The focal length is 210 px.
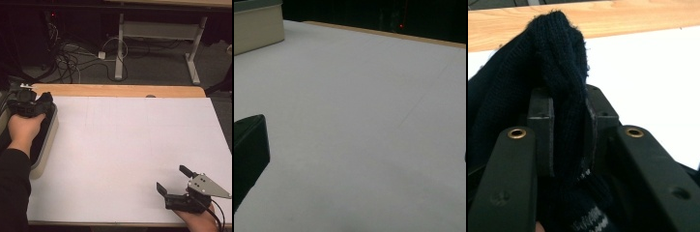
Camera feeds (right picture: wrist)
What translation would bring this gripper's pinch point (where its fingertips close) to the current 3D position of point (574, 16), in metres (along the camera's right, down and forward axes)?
(-0.003, -0.146, 0.210)

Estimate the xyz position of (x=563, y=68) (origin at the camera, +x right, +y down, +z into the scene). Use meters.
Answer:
(-0.010, -0.022, 0.096)

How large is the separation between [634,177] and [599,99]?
4.6cm

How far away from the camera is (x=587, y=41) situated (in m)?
0.28

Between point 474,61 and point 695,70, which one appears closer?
point 474,61

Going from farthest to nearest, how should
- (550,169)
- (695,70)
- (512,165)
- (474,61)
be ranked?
(695,70) → (474,61) → (550,169) → (512,165)

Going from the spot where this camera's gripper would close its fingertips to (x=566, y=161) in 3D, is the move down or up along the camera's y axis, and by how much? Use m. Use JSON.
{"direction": "down", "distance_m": 0.026}

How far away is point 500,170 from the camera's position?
58 mm

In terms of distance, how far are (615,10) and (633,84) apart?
0.513 ft

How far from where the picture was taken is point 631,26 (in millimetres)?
323

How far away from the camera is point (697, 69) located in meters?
0.30

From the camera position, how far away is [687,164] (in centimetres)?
23.0

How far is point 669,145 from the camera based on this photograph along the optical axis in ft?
0.77

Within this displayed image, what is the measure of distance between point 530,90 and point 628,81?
7.01 inches

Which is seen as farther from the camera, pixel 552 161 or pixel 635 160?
pixel 552 161

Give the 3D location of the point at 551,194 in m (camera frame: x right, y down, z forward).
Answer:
(-0.015, 0.036, 0.095)

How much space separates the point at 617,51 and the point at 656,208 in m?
0.26

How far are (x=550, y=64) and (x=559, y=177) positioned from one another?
5.2 centimetres

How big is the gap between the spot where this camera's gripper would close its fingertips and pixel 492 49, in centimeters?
18.6

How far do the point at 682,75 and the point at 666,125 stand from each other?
0.275 ft

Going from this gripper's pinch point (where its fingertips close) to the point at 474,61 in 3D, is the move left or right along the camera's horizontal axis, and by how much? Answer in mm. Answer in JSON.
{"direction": "left", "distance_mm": 113}

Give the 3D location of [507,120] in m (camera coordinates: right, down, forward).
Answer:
(-0.040, 0.002, 0.104)

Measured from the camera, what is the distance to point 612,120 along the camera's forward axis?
0.09 m

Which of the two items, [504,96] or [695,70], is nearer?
[504,96]

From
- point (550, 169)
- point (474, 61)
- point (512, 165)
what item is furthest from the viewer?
point (474, 61)

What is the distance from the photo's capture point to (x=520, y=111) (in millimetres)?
106

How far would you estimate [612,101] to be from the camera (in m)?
0.24
